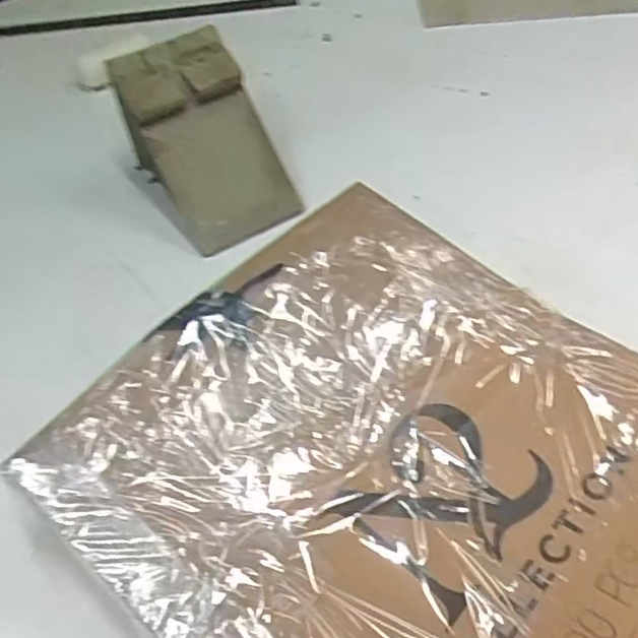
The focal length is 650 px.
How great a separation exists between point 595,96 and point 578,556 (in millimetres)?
549

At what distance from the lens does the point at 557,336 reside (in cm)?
45.5

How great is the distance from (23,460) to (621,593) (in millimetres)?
344

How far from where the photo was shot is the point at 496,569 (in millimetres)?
364

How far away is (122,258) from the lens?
0.61 meters

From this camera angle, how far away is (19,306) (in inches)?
22.98

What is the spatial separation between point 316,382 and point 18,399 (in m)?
0.27

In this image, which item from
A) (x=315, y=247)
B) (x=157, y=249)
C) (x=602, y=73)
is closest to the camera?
(x=315, y=247)

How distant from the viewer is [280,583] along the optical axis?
36.0 centimetres

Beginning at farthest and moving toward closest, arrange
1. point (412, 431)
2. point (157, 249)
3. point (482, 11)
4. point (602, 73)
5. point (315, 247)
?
1. point (482, 11)
2. point (602, 73)
3. point (157, 249)
4. point (315, 247)
5. point (412, 431)

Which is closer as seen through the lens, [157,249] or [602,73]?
[157,249]

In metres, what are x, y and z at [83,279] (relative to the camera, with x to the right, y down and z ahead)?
(-0.219, -0.036, 0.602)

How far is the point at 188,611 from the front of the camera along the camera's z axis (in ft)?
1.16

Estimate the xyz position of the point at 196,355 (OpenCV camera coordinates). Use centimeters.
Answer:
(-7.9, 2.3, 41.9)

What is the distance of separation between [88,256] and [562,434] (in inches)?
17.59

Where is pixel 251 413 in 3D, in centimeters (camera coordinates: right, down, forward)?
(-4.3, 6.1, 41.2)

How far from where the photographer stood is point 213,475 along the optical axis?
0.39 metres

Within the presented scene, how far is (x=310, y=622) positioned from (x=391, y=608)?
1.76 inches

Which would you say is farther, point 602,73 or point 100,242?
point 602,73

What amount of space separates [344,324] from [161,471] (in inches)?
6.07

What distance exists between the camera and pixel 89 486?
0.38m

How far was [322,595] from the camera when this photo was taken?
355 millimetres

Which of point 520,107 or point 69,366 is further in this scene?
point 520,107
